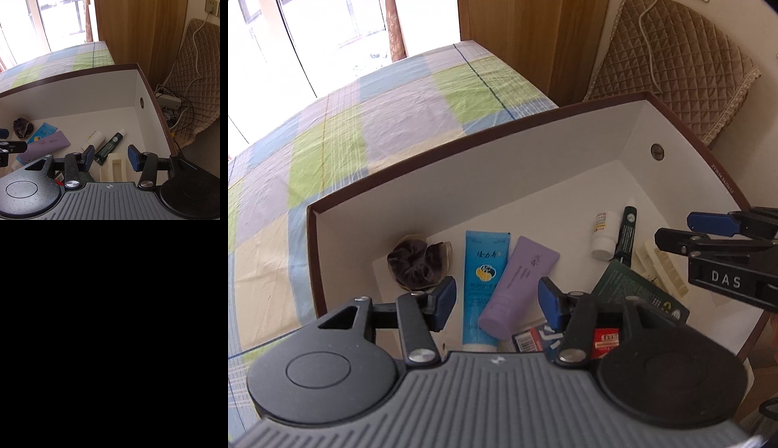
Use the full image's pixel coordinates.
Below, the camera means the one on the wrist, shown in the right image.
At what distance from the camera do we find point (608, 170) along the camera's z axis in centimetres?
30.8

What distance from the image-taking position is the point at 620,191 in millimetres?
295

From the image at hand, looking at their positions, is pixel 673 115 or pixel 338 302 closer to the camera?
pixel 338 302

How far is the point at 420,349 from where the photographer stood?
63 mm

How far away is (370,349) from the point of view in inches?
2.30

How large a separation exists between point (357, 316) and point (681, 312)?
0.851 ft

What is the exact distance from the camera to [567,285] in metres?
0.243

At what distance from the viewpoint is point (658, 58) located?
477mm

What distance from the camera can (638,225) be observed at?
27.4 centimetres

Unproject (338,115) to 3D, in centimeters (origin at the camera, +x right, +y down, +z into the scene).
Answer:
(-29.2, -19.3, 37.8)

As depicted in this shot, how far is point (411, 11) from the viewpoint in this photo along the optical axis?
69.7 cm

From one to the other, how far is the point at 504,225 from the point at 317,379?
24.1cm

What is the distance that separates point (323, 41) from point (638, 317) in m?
3.194

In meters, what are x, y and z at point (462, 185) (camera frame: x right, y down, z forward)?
(-0.030, -0.029, 0.221)

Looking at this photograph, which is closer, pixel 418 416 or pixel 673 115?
pixel 418 416

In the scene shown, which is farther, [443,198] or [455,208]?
[455,208]

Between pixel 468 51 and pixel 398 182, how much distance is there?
0.438 metres
